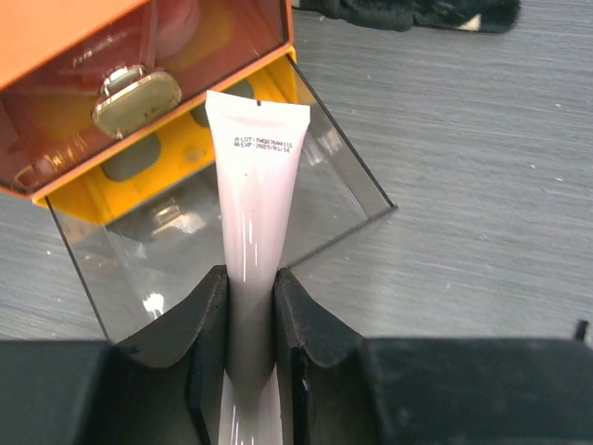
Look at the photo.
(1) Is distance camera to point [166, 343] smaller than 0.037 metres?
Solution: No.
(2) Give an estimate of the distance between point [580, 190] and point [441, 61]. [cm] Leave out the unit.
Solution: 15.3
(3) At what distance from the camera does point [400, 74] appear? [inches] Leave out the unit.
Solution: 14.4
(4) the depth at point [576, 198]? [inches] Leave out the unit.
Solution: 13.2
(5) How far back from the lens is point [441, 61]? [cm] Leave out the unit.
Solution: 36.5
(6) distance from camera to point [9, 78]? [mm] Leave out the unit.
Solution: 133
